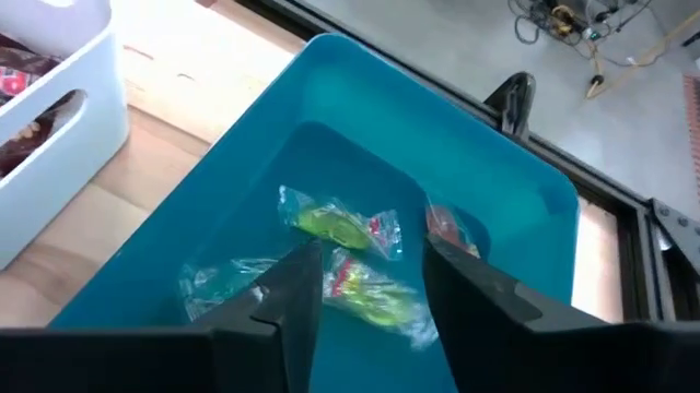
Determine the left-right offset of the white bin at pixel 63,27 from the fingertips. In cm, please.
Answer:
Left 15.1cm.
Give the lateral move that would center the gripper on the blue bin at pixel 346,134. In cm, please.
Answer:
Left 1.3cm.
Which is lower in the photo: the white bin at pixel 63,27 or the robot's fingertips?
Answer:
The robot's fingertips.
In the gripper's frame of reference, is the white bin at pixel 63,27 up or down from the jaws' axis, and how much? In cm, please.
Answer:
Up 7.2cm.
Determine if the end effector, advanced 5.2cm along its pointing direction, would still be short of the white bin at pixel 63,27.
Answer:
Yes.
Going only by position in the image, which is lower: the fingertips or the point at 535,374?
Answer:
The point at 535,374.
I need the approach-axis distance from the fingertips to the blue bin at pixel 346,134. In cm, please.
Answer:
16.1cm.
